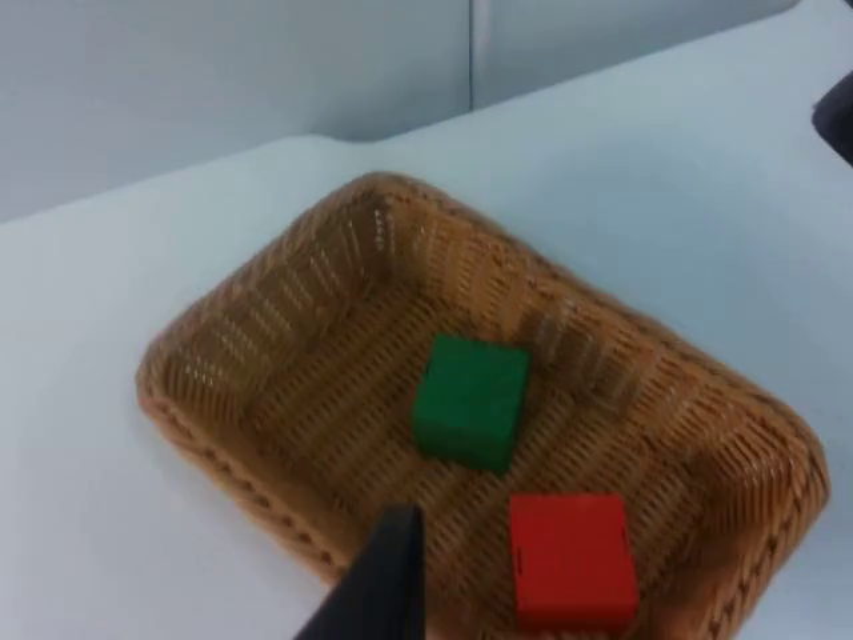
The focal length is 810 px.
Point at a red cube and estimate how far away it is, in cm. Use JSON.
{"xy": [573, 563], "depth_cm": 9.2}
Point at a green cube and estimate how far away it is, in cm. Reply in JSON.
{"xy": [469, 399], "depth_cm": 39.0}
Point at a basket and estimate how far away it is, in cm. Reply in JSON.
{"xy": [283, 383], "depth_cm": 45.6}
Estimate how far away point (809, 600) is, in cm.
39.6
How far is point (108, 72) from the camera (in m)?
0.48
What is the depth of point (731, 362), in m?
0.47
